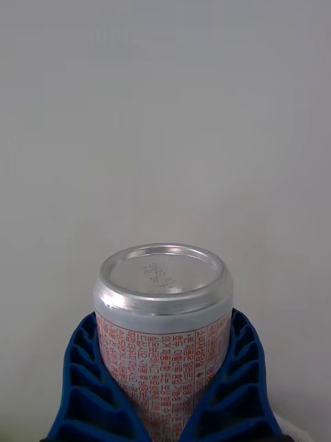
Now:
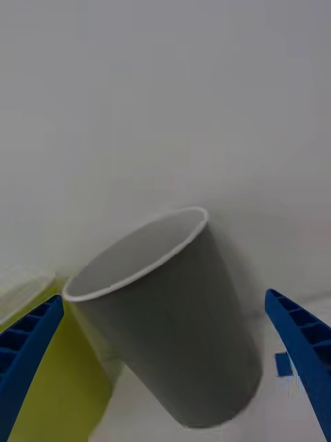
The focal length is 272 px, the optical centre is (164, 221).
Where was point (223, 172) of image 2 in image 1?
out of view
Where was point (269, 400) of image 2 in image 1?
out of view
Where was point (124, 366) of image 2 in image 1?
out of view
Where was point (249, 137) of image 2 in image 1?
out of view
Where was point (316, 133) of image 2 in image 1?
out of view
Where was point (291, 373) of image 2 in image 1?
out of view
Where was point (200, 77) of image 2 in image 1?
out of view
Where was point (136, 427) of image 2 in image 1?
out of view
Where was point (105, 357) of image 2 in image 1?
out of view
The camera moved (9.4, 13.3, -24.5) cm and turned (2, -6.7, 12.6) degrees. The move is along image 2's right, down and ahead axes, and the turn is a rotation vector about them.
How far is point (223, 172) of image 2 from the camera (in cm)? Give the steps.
Match in image 1: out of view, so can't triangulate
Depth ≈ 40.0 cm
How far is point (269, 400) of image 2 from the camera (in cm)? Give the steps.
Match in image 1: out of view, so can't triangulate
Depth ≈ 32.2 cm
